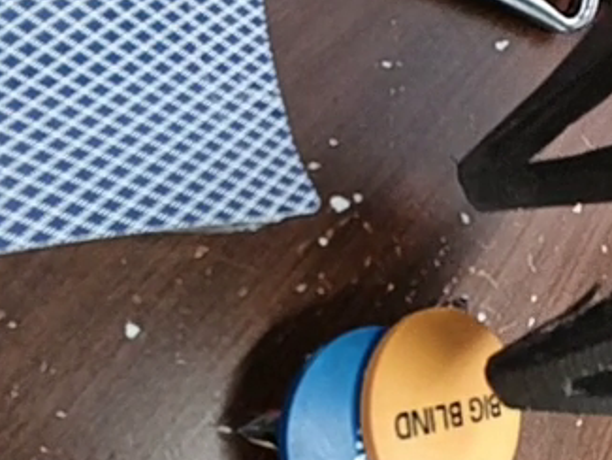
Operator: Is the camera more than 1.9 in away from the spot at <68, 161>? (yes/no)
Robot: yes
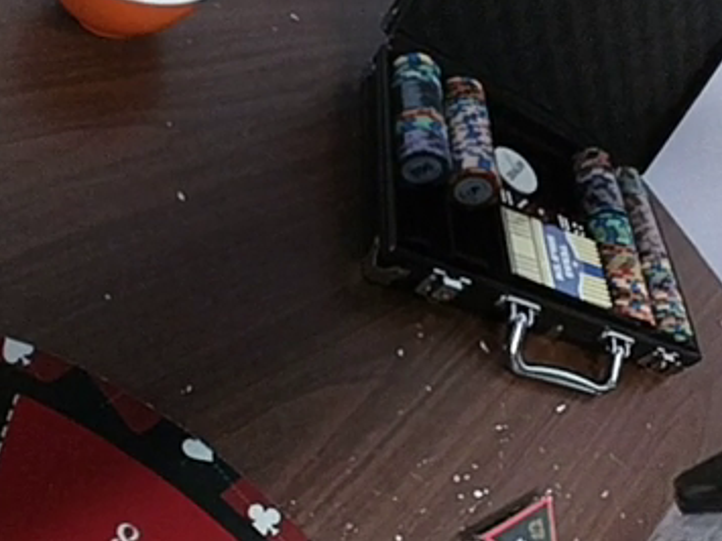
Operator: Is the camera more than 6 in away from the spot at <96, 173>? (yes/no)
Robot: yes
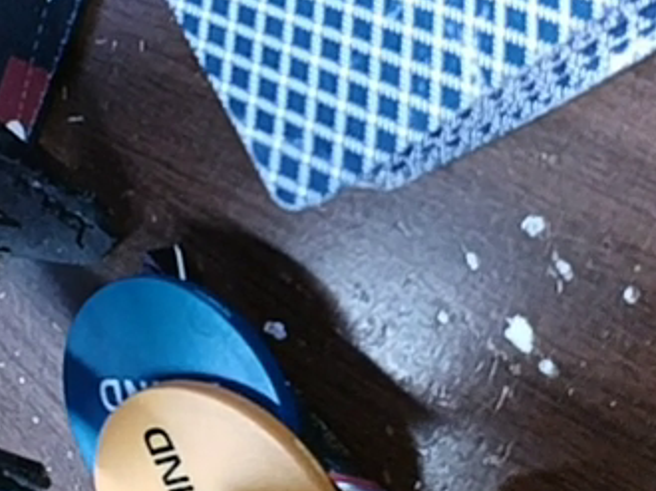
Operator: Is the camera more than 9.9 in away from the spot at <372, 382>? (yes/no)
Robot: no
